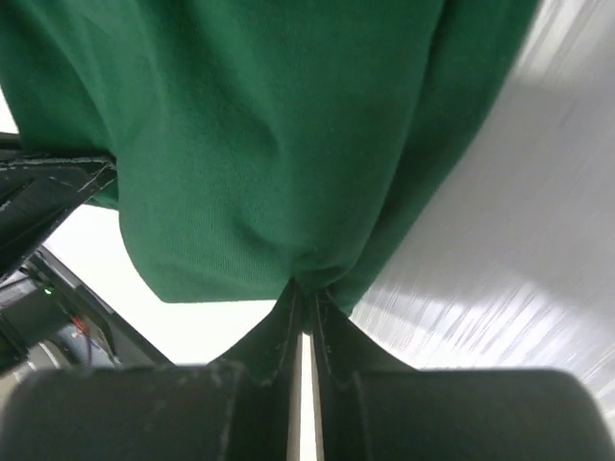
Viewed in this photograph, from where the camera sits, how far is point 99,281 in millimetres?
368

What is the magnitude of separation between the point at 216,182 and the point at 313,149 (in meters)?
0.045

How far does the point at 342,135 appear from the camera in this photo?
0.329 ft

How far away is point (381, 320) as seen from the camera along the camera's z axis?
0.143 m

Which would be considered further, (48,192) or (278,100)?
(48,192)

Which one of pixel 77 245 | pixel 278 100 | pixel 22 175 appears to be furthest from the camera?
pixel 77 245

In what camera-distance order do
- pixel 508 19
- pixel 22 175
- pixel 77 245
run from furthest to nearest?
1. pixel 77 245
2. pixel 22 175
3. pixel 508 19

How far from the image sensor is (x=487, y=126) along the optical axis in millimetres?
87

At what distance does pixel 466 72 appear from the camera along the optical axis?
0.083m

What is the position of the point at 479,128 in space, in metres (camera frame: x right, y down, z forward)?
(0.040, -0.025, 0.088)

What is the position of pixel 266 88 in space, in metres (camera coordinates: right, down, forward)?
(-0.012, -0.041, 0.103)

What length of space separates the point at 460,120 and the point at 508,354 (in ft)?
0.242

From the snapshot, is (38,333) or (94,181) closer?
(94,181)

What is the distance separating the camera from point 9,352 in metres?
0.416

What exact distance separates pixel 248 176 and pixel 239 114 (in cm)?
2.0

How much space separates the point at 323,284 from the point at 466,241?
0.049 meters

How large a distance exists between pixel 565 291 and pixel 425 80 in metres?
0.064

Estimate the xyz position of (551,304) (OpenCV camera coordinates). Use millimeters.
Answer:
(65, 18, 99)

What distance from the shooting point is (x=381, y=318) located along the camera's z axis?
142mm

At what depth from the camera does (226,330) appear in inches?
9.24

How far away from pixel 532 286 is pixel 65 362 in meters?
0.762

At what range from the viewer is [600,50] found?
2.72 inches

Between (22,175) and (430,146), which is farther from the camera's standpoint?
(22,175)
